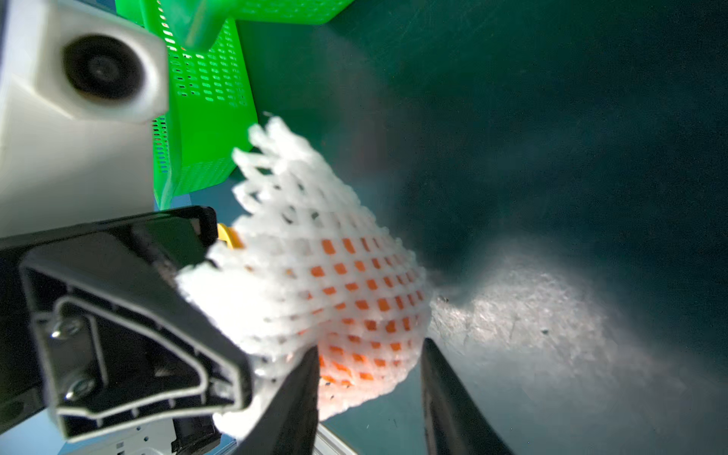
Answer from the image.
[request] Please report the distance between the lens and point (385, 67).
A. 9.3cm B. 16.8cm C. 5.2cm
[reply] B. 16.8cm
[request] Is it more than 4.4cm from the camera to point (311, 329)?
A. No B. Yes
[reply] B. Yes
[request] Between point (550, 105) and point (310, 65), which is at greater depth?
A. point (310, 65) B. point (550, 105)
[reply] A. point (310, 65)
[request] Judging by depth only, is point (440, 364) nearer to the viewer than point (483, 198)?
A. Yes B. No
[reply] A. Yes
